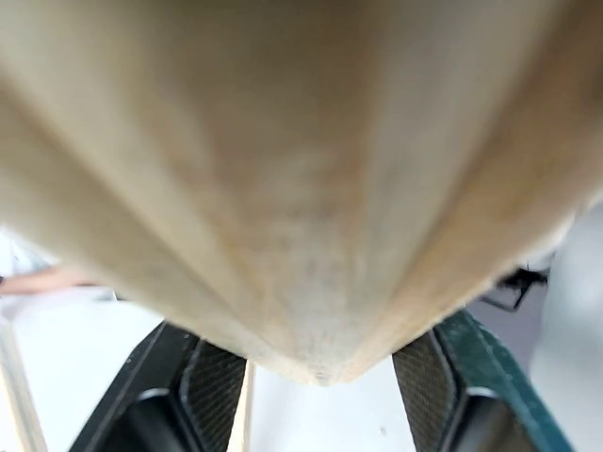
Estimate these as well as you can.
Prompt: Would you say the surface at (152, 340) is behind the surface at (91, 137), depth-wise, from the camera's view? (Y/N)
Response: Y

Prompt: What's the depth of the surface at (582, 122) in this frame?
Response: About 0.039 m

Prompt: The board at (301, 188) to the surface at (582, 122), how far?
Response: About 0.040 m

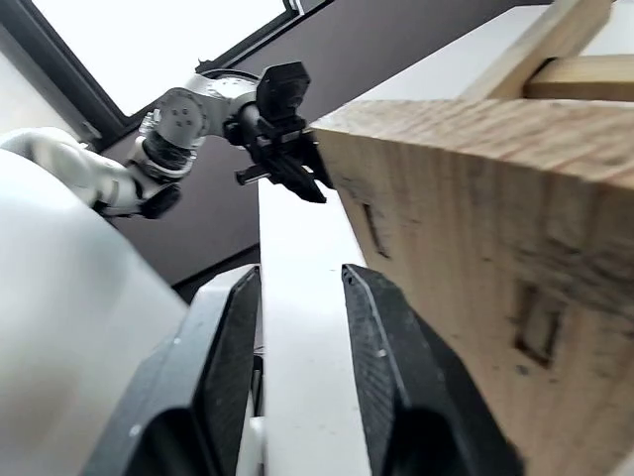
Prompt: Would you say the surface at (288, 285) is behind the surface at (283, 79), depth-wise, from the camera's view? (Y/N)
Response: Y

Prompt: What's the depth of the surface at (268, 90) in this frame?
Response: About 0.278 m

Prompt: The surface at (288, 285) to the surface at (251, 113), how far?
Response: About 0.232 m

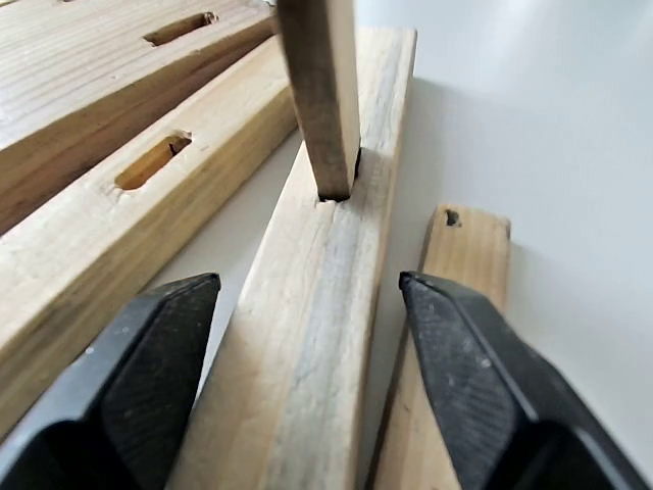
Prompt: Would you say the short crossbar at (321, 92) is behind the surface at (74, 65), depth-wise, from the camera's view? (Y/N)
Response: N

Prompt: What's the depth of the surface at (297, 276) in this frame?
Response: About 0.087 m

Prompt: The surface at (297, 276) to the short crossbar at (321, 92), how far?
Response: About 0.046 m

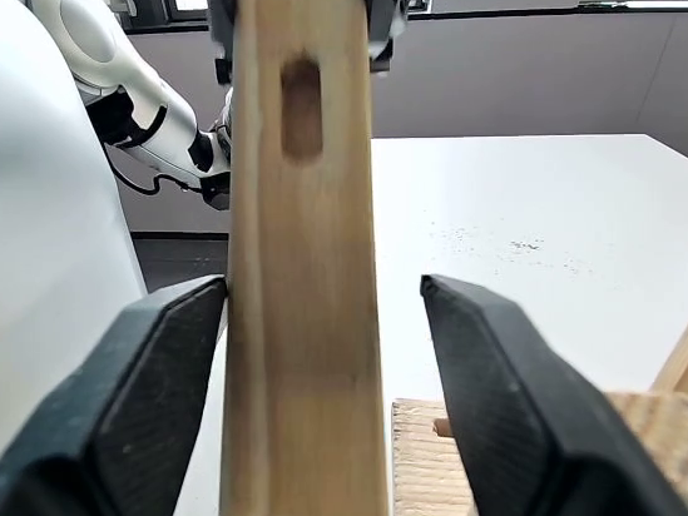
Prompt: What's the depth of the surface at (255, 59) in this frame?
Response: About 0.105 m

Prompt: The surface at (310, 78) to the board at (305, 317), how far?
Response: About 0.066 m

